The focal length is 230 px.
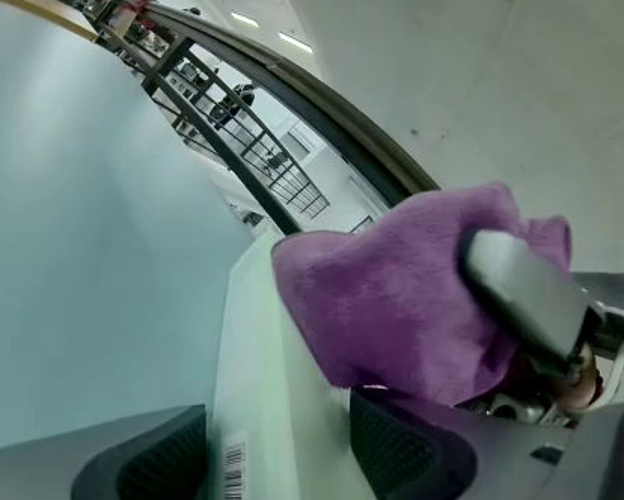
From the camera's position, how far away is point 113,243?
122 millimetres

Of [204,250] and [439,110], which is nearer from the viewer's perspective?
[204,250]

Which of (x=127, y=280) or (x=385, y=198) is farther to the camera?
(x=385, y=198)

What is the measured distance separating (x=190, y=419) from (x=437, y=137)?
4.527 metres

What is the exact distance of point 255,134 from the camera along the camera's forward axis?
3.540 m

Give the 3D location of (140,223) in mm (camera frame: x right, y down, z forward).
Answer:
(-139, -26, 158)

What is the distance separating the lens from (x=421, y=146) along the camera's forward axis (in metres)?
4.009

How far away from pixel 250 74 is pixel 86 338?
59.4cm

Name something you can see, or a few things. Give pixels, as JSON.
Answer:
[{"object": "cloth", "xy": [403, 298]}, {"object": "sheet", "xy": [284, 396]}]

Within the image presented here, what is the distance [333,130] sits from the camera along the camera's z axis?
40.2cm

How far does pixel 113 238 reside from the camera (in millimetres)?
125

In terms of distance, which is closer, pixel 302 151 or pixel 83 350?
pixel 83 350

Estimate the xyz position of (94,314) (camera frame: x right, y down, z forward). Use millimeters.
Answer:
(-111, 29, 83)

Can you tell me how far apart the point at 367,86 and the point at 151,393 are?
15.115 ft

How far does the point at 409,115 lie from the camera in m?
3.608

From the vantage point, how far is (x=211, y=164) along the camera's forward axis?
3.105 metres

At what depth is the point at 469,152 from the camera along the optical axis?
3219mm

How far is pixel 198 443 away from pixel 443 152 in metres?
4.660
